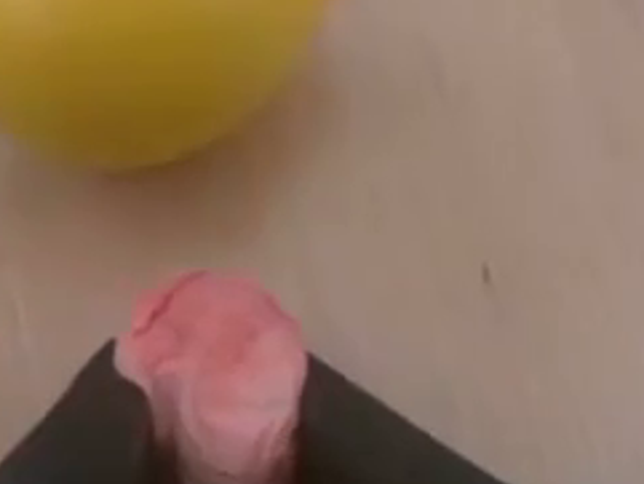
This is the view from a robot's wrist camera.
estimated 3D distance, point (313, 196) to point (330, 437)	5.2 cm.
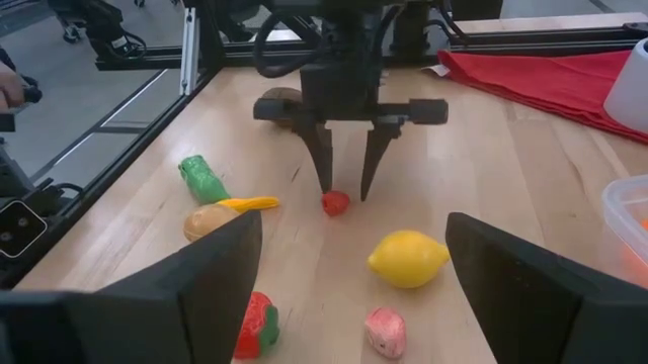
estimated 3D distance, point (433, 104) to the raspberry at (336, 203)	12.5 cm.
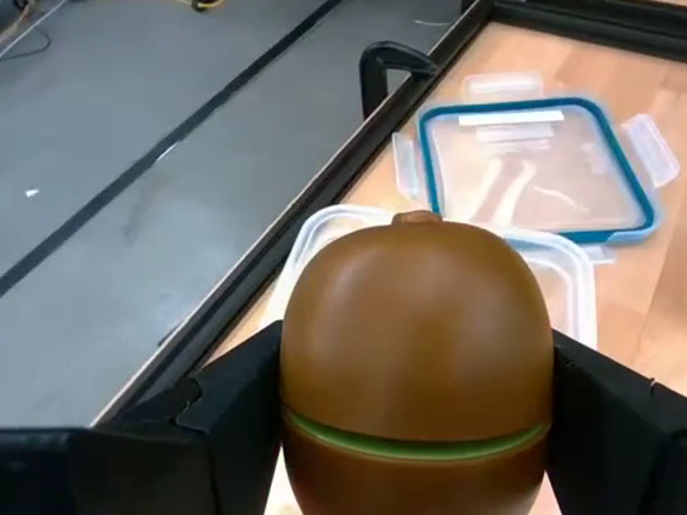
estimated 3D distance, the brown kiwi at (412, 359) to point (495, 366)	1.3 cm.
